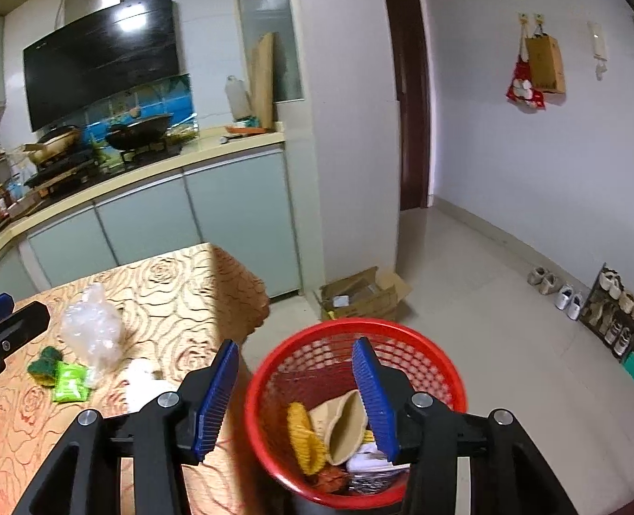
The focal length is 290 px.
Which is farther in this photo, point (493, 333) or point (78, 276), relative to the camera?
point (493, 333)

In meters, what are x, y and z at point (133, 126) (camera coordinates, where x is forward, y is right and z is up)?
(0.836, -0.679, 0.513)

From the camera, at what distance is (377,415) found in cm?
7.8

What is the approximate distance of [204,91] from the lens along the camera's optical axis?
122.0 cm

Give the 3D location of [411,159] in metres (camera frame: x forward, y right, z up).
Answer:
(2.018, 0.728, 0.751)

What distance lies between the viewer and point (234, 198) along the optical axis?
3.365 ft

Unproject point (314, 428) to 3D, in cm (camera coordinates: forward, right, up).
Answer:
(30.2, 0.0, -20.6)

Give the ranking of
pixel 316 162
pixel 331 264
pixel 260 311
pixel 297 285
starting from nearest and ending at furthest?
pixel 260 311, pixel 316 162, pixel 331 264, pixel 297 285

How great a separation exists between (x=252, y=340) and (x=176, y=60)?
1.38 metres

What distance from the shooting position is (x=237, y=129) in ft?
3.28

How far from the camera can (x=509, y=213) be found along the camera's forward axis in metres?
1.58

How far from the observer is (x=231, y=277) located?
54.8 centimetres

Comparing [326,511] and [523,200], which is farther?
[523,200]

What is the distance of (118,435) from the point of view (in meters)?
0.06

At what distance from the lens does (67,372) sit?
0.22m

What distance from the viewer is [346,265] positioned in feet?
3.47

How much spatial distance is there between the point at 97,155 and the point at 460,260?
2.13 metres

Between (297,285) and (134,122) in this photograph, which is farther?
(297,285)

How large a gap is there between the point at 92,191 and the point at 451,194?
2.26m

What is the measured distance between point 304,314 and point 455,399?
43.35 inches

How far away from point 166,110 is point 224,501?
1569 mm

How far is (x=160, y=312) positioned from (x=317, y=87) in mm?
696

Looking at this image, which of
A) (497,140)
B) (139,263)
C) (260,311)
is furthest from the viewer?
(497,140)
